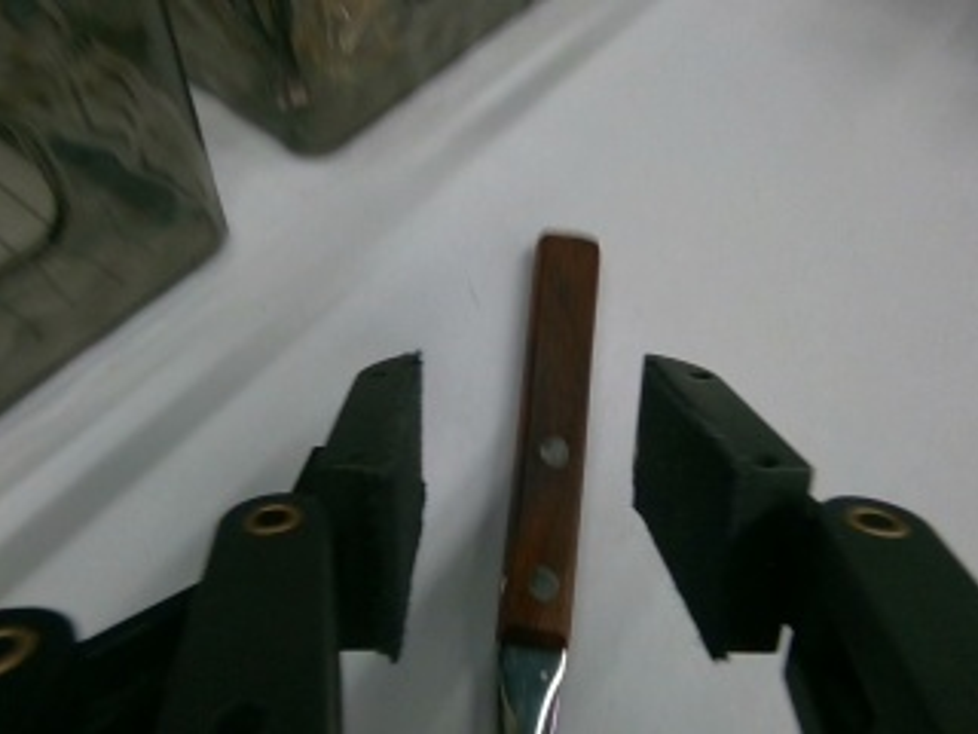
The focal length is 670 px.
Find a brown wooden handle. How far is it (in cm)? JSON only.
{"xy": [551, 405], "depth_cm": 14.3}
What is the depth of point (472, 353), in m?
0.16
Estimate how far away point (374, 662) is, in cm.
12.3
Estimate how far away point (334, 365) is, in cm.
15.3
